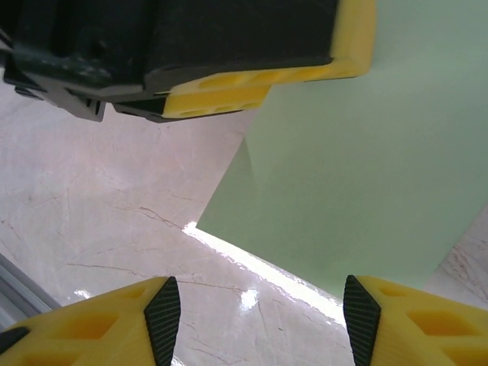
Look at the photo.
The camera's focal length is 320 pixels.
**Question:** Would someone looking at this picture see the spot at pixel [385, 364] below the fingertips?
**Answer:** yes

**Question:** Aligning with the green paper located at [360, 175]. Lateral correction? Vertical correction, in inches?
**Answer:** right: 1.8, up: 0.3

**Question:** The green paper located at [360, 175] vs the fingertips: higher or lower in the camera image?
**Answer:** higher

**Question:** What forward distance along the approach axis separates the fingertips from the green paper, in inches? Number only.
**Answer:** 2.4

